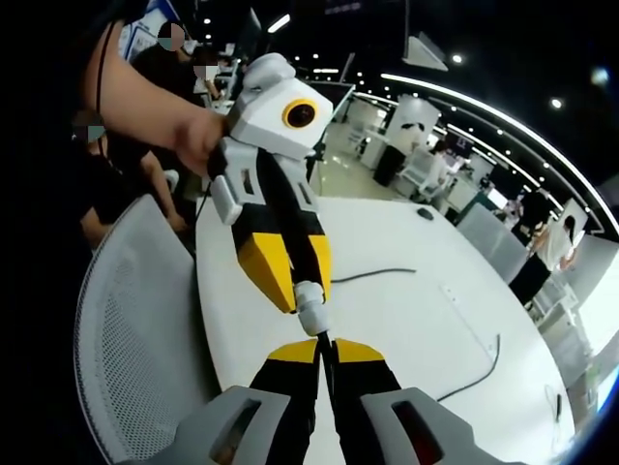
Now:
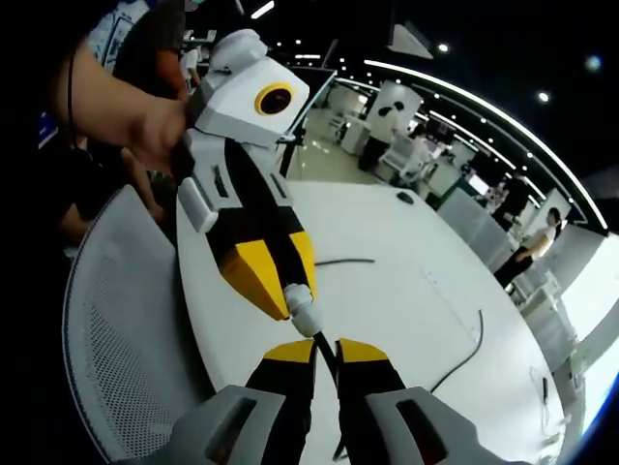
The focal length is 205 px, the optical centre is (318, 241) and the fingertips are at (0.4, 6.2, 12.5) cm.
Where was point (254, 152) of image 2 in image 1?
[285, 163]
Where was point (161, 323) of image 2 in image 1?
[174, 326]
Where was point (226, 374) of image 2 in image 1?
[237, 380]
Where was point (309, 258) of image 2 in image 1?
[326, 260]
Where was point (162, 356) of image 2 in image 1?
[172, 358]
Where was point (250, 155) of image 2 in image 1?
[280, 165]
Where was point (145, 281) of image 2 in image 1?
[161, 286]
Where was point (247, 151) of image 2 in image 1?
[277, 161]
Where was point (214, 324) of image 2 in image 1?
[228, 330]
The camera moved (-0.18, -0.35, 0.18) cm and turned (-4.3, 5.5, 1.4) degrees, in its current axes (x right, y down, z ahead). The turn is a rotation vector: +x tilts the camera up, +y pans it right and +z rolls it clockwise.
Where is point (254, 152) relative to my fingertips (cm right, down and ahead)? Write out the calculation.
Same point in image 1: (285, 163)
Lens distortion: small
Corrected for the turn = (285, 163) rotated by (4.3, -5.5, -1.4) degrees = (261, 144)
Disparity in y = 144 − 152 = -8 px, too small to triangulate
Estimated depth ≈ 13.9 cm
Right of the camera ≈ -4.8 cm
Down from the camera ≈ -6.7 cm
From the fingertips = (right, down, depth) − fingertips = (-4.8, -6.7, 13.9) − (0.4, 6.2, 12.5) = (-5.2, -12.9, 1.4) cm
If I closed now, would that point be between the fingertips? no
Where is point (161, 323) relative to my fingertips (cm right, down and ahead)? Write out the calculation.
Same point in image 1: (174, 326)
Lens distortion: too large to triangulate
Estimated depth ≈ 20.6 cm
Right of the camera ≈ -22.1 cm
Down from the camera ≈ 11.5 cm
From the fingertips = (right, down, depth) − fingertips = (-22.1, 11.5, 20.6) − (0.4, 6.2, 12.5) = (-22.5, 5.3, 8.1) cm
If I closed now, would that point be between the fingertips? no
